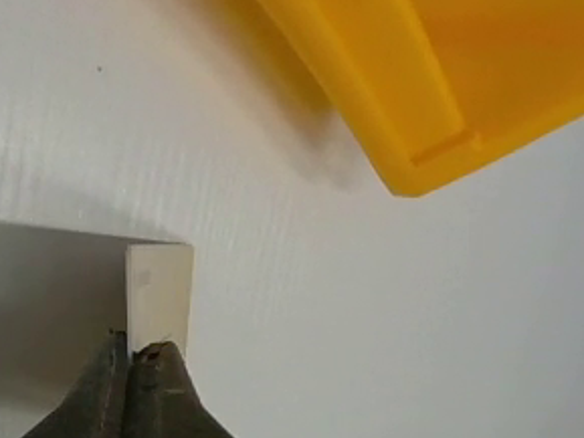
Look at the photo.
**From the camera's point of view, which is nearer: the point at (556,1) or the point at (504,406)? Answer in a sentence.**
The point at (556,1) is closer.

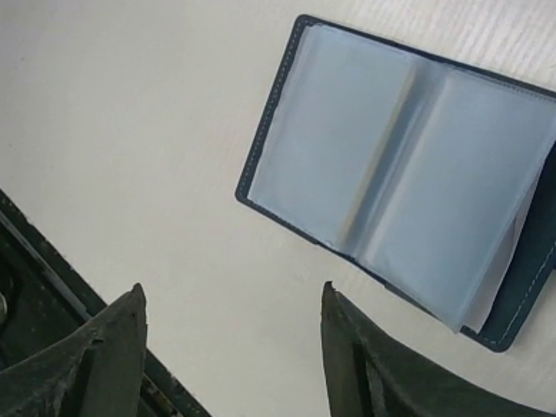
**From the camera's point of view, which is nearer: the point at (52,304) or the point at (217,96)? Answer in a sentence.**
The point at (217,96) is closer.

